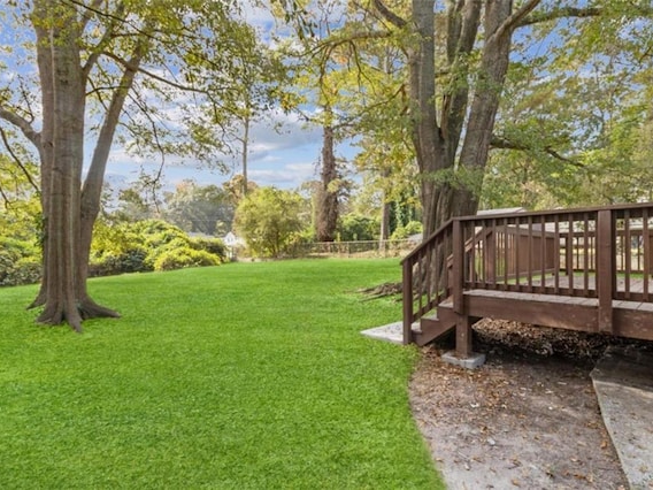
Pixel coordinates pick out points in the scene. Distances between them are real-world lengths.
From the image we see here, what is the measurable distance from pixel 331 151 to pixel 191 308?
15528mm

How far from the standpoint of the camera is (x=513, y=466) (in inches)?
84.7

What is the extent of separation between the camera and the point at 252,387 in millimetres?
3191

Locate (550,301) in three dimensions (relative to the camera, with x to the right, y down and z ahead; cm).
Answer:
(190, 48, 332)

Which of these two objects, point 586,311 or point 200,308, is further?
point 200,308

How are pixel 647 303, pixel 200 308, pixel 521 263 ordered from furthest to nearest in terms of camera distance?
1. pixel 200 308
2. pixel 521 263
3. pixel 647 303

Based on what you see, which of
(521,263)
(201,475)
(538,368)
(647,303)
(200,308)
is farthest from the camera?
(200,308)

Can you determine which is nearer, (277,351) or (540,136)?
(277,351)

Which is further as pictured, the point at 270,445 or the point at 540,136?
the point at 540,136

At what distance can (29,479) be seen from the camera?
202 centimetres

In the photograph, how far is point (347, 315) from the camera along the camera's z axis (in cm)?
587

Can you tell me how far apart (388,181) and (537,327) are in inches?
308

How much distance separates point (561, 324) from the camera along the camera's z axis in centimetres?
323

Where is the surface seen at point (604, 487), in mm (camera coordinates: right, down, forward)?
(1395, 1216, 1960)

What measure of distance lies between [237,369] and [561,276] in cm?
525

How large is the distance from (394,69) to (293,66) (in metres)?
4.06

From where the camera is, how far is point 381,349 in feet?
13.7

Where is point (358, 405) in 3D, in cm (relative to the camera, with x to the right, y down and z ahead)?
(23, 117, 286)

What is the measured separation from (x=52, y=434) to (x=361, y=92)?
8.60 m

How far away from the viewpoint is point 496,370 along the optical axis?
3.66m

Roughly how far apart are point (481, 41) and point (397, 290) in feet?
19.1

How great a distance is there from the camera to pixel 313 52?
22.9 ft

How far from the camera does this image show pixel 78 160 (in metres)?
5.78
